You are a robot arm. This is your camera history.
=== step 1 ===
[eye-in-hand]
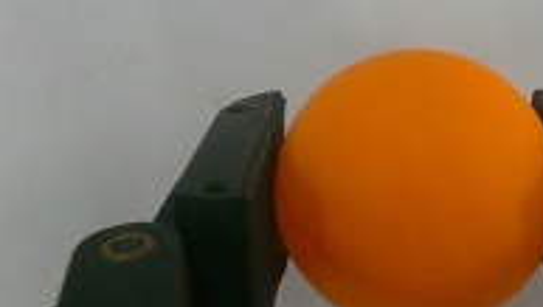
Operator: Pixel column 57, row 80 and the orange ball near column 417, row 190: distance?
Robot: 9.9 cm
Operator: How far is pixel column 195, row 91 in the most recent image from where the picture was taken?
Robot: 14.2 cm
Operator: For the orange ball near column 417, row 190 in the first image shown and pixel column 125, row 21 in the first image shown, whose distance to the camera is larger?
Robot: pixel column 125, row 21 in the first image shown
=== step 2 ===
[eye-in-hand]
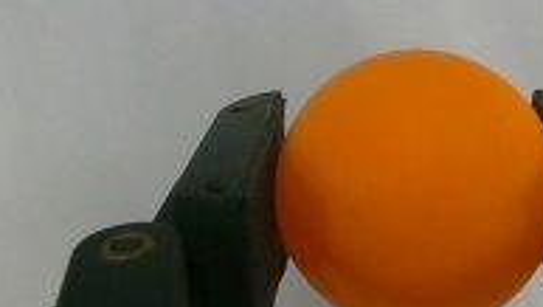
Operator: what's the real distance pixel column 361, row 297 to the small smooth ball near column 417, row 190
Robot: 1.8 cm
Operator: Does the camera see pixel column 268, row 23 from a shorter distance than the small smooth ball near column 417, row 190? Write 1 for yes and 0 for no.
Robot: 0
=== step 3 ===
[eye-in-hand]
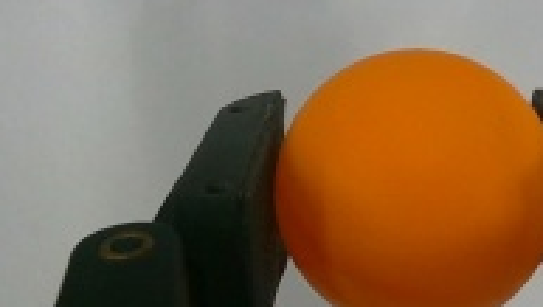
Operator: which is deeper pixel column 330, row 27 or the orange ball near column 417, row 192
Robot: pixel column 330, row 27
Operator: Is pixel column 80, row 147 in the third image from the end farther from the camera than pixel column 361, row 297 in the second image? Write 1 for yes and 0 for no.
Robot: 1
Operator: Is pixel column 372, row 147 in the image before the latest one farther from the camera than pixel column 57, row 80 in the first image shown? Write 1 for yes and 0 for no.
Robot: 0
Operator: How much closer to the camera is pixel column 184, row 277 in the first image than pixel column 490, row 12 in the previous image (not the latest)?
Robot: 10.2 cm
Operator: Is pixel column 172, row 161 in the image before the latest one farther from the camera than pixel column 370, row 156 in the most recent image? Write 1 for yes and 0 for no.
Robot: 1
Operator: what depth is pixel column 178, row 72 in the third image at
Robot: 27.6 cm
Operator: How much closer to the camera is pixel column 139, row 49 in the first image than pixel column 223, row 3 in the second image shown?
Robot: 4.9 cm
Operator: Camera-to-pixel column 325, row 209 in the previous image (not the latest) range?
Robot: 8.6 cm
